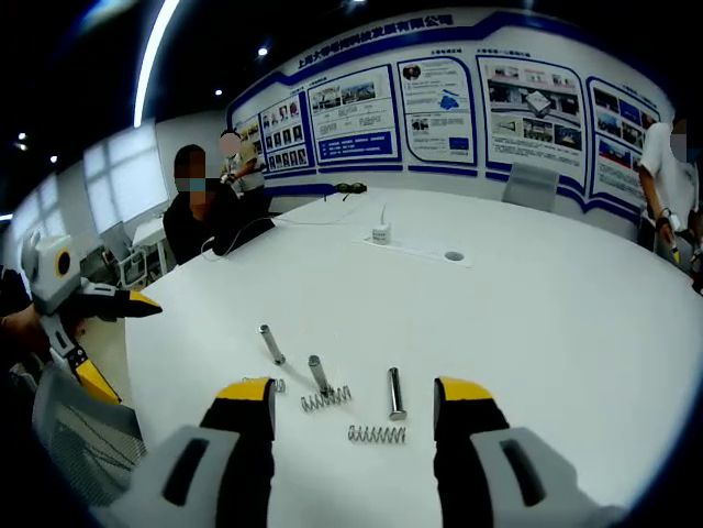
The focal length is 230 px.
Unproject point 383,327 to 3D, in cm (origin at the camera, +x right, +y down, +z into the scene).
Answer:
(3.8, 7.4, 30.3)

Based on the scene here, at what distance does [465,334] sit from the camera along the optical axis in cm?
26.8

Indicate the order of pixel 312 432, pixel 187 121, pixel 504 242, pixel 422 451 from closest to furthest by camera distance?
pixel 422 451 → pixel 312 432 → pixel 504 242 → pixel 187 121

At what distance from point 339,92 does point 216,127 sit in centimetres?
308.7

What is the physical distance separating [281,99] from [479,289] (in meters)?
3.468

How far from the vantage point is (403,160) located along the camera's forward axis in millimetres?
2077

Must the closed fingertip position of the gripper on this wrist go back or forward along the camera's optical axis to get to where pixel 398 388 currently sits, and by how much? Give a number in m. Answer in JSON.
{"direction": "forward", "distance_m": 0.084}

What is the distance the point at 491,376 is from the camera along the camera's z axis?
206 millimetres

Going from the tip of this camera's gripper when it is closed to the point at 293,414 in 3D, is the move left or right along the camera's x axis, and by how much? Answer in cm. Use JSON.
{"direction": "left", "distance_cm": 6.8}

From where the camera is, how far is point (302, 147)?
2.733m

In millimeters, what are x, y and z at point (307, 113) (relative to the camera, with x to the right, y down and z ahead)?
(-614, -2009, 2388)

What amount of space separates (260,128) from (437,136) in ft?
9.164

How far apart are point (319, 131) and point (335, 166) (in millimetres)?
516

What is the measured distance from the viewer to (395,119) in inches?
73.72

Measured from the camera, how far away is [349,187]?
3.439ft

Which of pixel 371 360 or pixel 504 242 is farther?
pixel 504 242

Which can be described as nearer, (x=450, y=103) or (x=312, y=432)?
(x=312, y=432)

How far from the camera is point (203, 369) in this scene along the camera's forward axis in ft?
0.829

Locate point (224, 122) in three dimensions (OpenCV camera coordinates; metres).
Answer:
(-2.675, -3.057, 3.427)

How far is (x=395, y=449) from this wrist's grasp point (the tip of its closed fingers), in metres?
0.108

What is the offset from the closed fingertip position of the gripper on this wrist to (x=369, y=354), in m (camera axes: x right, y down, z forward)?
(0.013, 0.038, 0.140)

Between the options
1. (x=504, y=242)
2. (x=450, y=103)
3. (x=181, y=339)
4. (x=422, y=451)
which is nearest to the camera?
(x=422, y=451)

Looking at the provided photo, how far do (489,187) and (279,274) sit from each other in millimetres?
1985

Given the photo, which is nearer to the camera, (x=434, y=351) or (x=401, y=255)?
(x=434, y=351)

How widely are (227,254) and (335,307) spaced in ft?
1.430

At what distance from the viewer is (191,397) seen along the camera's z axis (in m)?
0.209

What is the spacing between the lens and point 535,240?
18.61 inches
